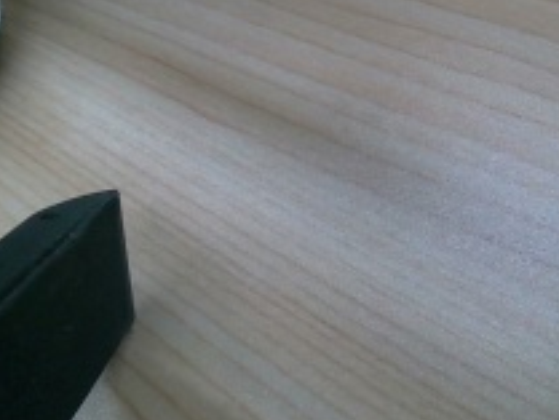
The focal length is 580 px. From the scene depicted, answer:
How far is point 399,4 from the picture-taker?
122 millimetres

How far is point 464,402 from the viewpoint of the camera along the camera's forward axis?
0.089m

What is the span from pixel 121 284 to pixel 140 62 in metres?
0.057

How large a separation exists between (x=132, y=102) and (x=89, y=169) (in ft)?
0.053

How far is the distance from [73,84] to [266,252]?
0.055 metres

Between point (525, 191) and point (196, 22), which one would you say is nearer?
point (525, 191)

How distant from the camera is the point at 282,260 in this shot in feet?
0.334

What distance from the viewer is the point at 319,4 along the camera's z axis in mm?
124

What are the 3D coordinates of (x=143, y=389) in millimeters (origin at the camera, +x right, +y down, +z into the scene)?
(-21, 28, 96)

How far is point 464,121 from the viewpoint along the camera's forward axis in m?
0.109

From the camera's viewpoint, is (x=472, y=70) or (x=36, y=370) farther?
(x=472, y=70)

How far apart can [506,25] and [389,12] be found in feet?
0.083

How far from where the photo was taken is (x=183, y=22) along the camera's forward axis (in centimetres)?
12.6

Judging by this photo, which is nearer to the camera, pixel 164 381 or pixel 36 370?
pixel 36 370

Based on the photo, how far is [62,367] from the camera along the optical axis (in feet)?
0.232

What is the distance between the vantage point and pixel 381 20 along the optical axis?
0.121 m

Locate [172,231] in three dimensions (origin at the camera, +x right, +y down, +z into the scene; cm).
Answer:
(-1.9, 0.4, 10.7)

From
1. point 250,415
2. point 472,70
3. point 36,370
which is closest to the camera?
point 36,370

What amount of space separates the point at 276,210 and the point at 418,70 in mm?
41

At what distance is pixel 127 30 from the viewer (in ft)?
0.415

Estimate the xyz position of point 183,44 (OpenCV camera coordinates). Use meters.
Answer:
(-0.020, -0.035, 0.124)

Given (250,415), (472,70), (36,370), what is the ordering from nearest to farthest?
(36,370) < (250,415) < (472,70)
